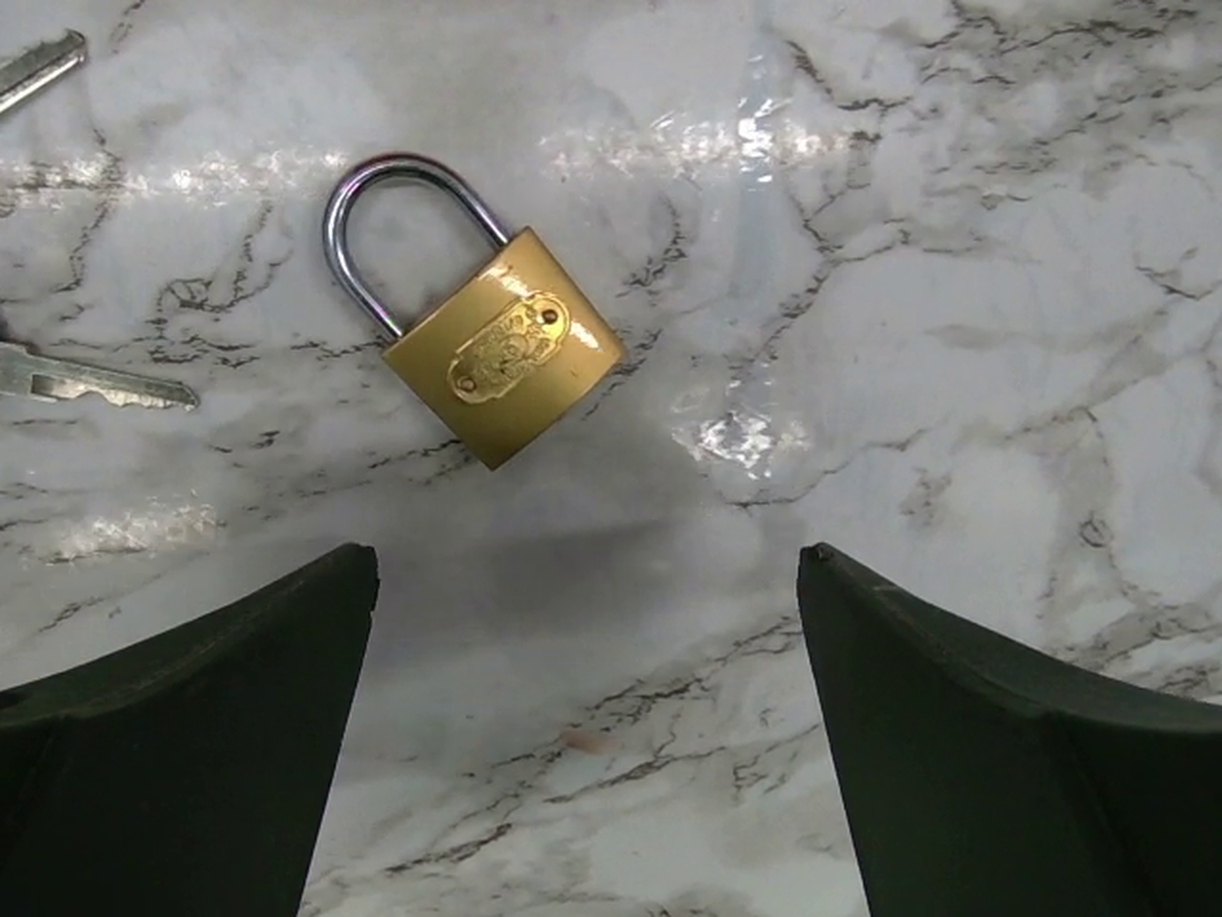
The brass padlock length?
My estimate is 0.058 m.
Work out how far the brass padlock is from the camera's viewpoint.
Approximately 0.141 m.
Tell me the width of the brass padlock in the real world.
Just about 0.035 m.
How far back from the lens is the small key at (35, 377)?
Around 0.129 m.
